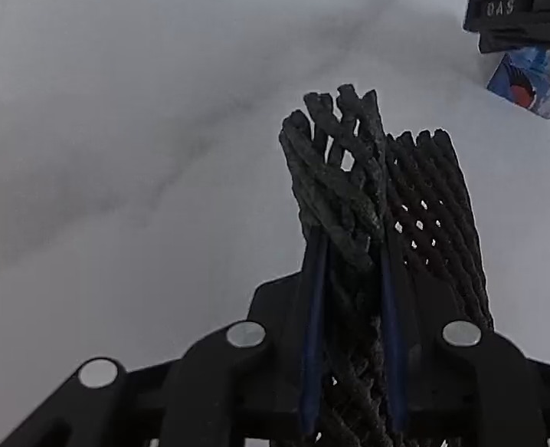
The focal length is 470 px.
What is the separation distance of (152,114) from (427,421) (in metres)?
0.22

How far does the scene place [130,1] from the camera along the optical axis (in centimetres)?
27.2

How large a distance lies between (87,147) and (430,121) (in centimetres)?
19.2

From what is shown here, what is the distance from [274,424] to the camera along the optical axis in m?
0.07

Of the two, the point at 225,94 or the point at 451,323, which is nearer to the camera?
the point at 451,323

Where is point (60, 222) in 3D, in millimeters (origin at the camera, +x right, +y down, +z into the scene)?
(-112, 4, 230)

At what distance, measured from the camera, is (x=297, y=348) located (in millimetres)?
80

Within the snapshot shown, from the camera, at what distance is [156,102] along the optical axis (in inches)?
9.88

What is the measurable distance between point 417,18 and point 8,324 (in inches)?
11.89

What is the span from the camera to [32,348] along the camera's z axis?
21.1 cm

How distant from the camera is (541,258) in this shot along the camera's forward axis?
9.04 inches

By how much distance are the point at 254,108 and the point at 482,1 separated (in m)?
0.13

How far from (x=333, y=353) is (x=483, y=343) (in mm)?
43

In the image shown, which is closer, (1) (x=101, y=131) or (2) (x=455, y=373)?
(2) (x=455, y=373)

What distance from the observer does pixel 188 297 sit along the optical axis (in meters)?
0.22

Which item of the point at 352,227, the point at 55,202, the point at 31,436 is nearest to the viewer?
the point at 31,436

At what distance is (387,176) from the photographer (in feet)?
0.39

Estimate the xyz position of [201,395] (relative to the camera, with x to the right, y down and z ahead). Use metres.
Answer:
(-0.012, 0.027, 0.069)

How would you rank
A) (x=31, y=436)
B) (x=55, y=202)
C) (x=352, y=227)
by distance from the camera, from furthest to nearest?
(x=55, y=202) → (x=352, y=227) → (x=31, y=436)

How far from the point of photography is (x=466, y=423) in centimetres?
6.5

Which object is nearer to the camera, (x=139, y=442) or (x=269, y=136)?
(x=139, y=442)

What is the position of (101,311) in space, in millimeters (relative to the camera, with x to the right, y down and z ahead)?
(-85, 45, 218)

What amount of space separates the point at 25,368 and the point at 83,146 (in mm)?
121
